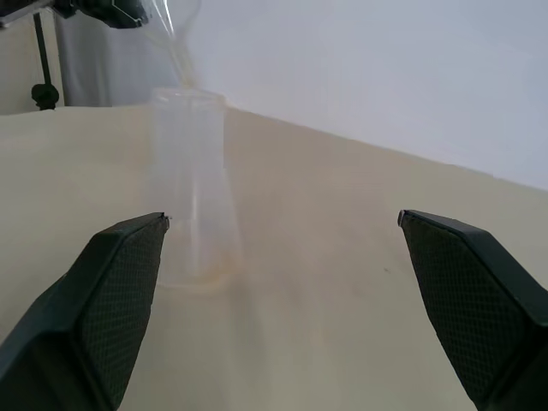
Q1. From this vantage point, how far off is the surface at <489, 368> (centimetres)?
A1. ~6 centimetres

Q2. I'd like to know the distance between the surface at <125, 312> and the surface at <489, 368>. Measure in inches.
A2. ~3 inches

